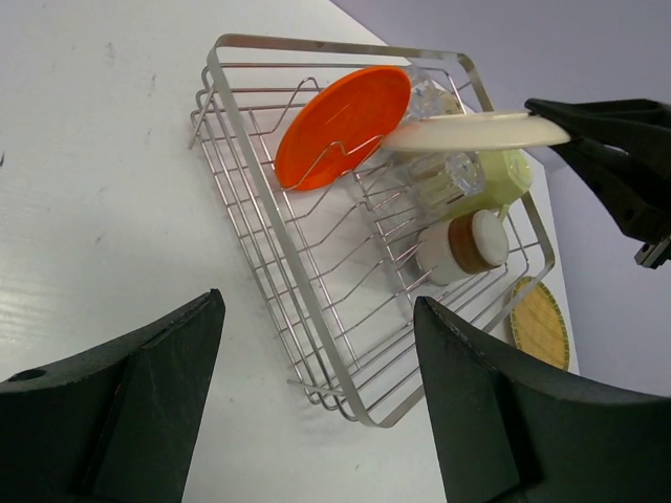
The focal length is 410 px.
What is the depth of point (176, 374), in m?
0.107
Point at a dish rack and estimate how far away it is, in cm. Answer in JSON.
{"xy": [346, 47], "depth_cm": 38.4}
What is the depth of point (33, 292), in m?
0.271
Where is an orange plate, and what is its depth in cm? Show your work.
Location: (341, 126)
Opposite edges: (282, 186), (400, 68)
Span in the image = sqrt((400 - 282)^2 + (186 - 68)^2) = 167 px
Physical span ≈ 14.6 cm
Depth = focal length * physical span / span in the image = 410 * 14.6 / 167 = 35.8 cm
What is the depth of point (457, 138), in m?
0.270
